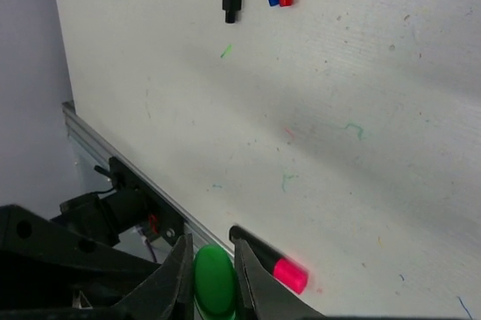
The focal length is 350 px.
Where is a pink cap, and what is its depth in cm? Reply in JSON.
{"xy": [287, 273], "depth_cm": 35.7}
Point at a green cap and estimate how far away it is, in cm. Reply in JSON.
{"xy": [214, 270], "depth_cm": 12.0}
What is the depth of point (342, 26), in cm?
23.5
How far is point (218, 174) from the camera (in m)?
0.406
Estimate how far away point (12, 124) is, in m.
0.654
